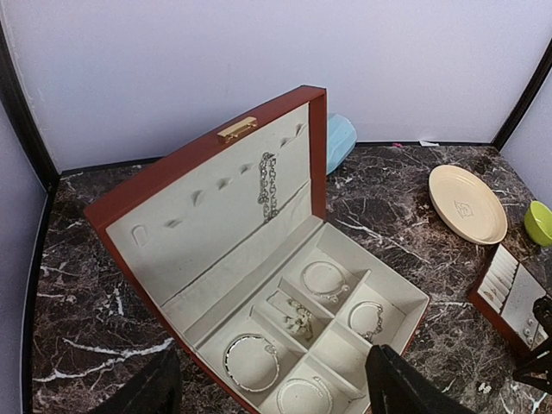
In this image, the surface at (469, 112) is behind the surface at (375, 28) by roughly 21.0 cm.
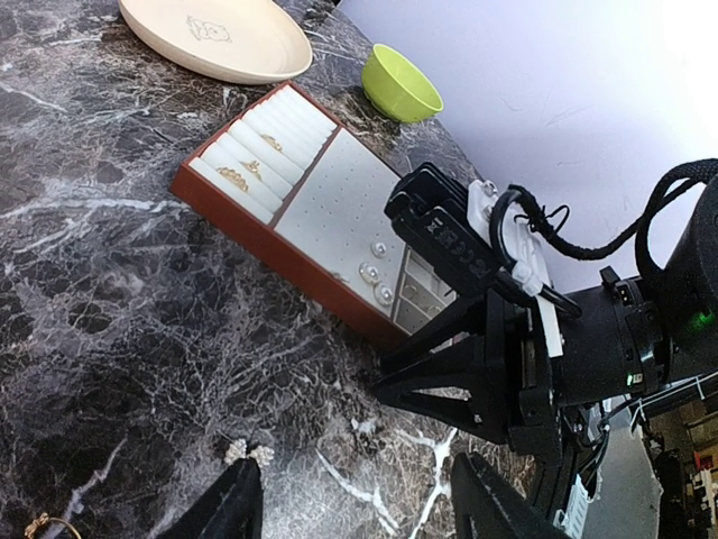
In this image, the surface at (377, 93) is behind the surface at (230, 321) by roughly 20.9 cm.
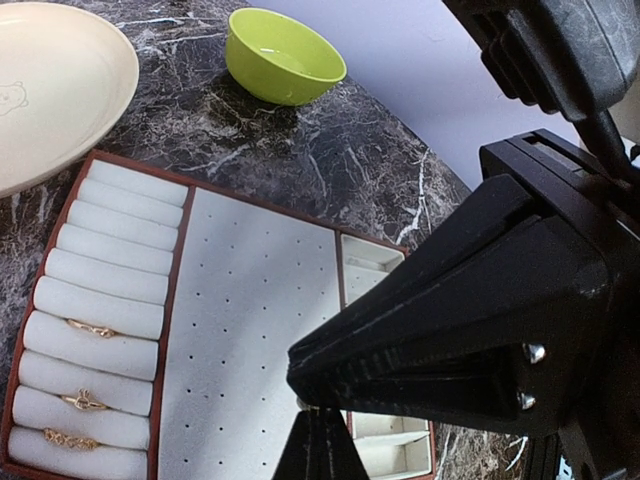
In this image, the surface at (96, 242) is behind the surface at (476, 291) by roughly 7.2 cm.
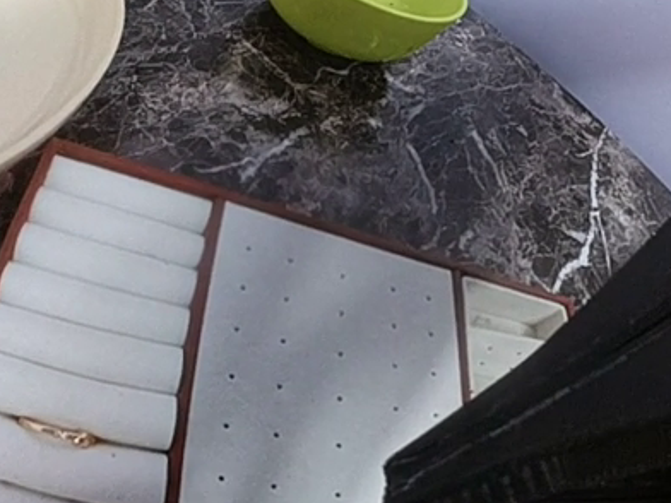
In this image, the surface at (380, 103) is behind the surface at (182, 100) by roughly 5.6 cm.
